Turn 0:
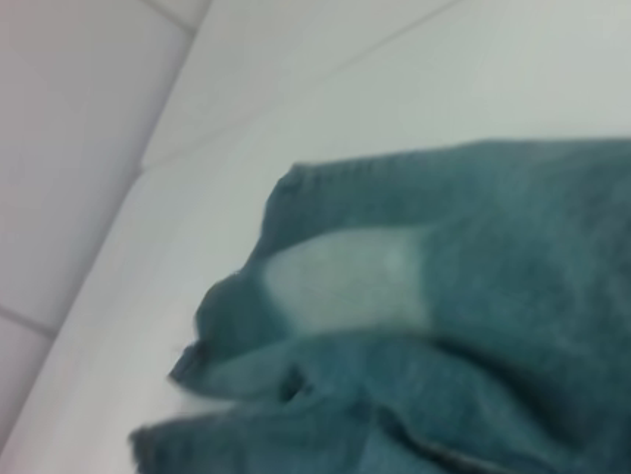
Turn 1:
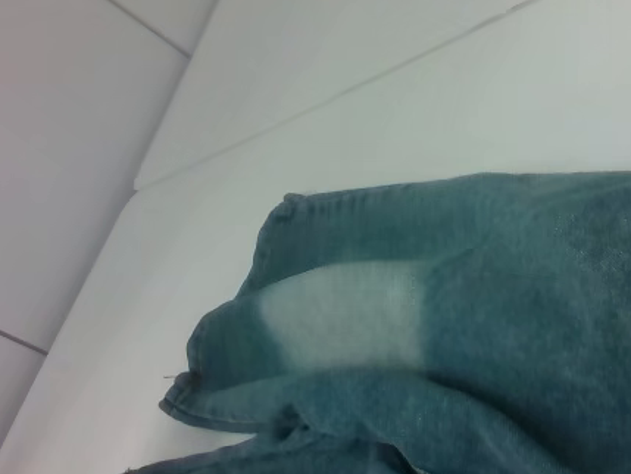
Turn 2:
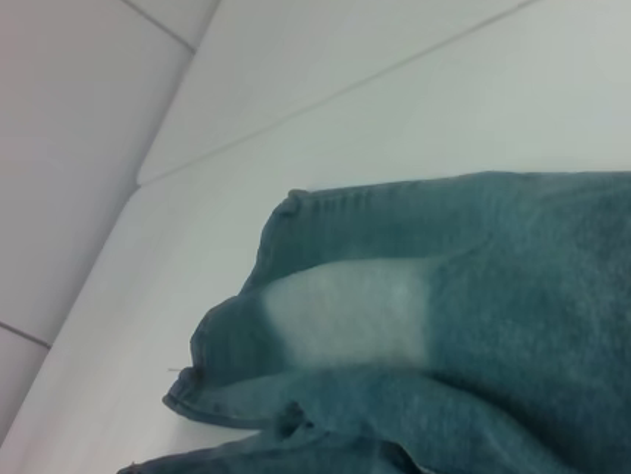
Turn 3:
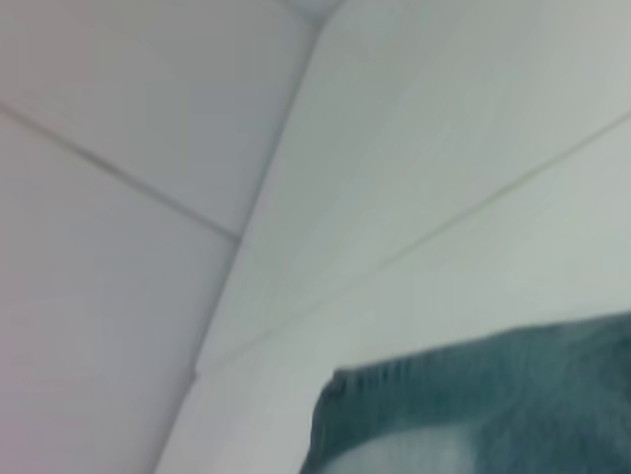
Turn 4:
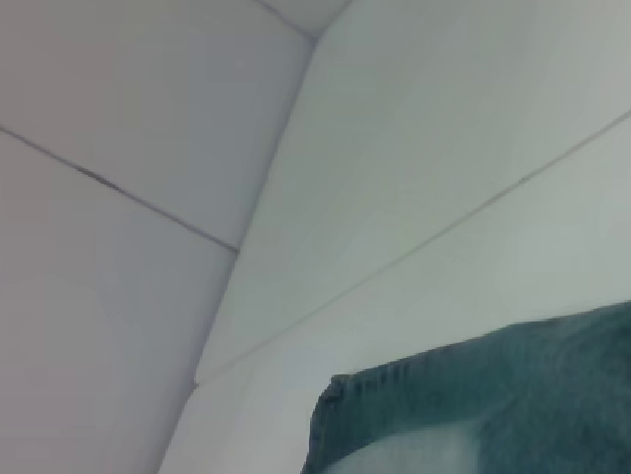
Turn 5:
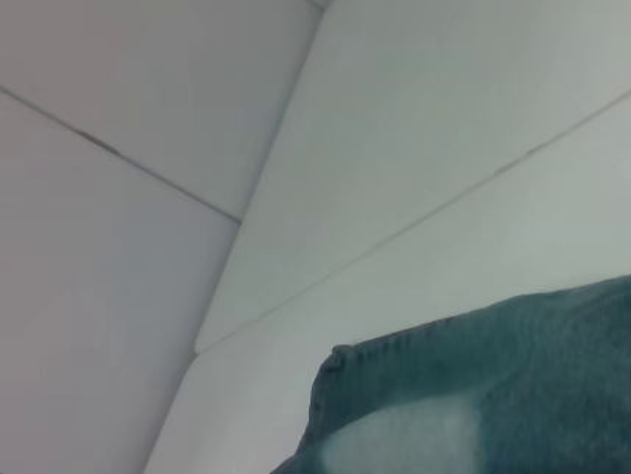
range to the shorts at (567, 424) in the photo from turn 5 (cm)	34.9
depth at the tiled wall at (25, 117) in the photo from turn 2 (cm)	94.0
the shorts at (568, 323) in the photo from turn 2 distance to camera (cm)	31.8
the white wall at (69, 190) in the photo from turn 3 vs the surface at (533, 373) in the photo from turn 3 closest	surface at (533, 373) in the photo from turn 3
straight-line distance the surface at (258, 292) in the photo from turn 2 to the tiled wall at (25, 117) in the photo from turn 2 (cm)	48.1
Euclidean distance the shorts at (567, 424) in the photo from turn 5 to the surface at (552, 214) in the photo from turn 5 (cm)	17.5
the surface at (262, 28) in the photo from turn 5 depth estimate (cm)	120.9
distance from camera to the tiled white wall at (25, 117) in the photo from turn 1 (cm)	94.4
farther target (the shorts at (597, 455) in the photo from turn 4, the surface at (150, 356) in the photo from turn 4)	surface at (150, 356) in the photo from turn 4
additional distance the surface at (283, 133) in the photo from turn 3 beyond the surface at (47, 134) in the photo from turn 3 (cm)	16.7
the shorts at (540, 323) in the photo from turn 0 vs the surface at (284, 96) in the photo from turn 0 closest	shorts at (540, 323) in the photo from turn 0
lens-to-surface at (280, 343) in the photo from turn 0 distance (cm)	47.4
